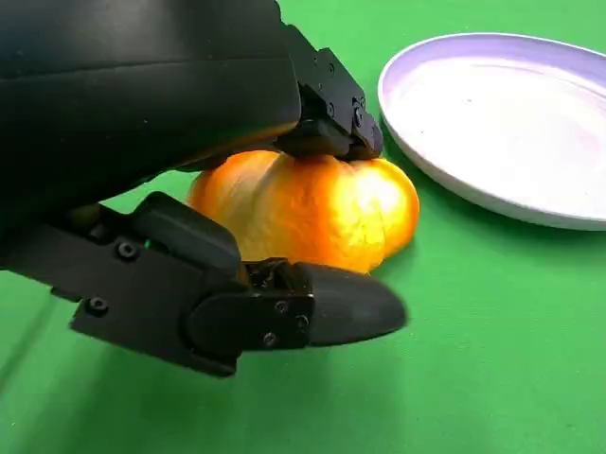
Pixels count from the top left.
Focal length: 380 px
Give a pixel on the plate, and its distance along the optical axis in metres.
(x=502, y=123), 0.24 m
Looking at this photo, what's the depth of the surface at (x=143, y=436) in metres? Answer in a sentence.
I'd say 0.12 m.
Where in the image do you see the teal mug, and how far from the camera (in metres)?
I don't see a teal mug.
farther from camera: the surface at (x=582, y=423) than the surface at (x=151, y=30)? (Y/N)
Y
